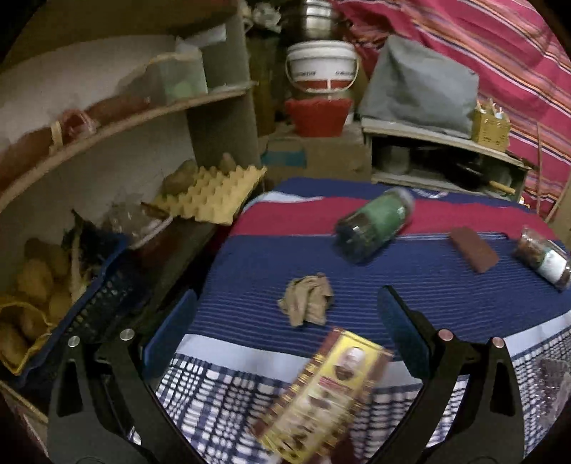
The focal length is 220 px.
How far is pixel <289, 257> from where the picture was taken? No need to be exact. 28 cm.
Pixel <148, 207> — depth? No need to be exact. 44 cm.
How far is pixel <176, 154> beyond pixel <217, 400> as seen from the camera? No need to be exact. 52 cm.
